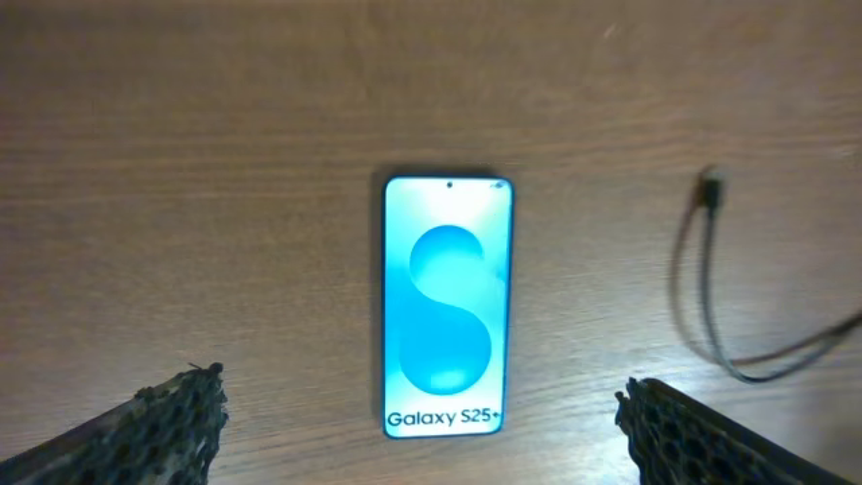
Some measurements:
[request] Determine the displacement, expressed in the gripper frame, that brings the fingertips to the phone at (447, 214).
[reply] Right by 0.9 cm, down by 2.3 cm, forward by 15.9 cm
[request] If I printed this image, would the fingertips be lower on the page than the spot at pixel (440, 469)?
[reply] No
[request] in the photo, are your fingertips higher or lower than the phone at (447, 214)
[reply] Lower
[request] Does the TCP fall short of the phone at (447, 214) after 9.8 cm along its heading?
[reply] Yes
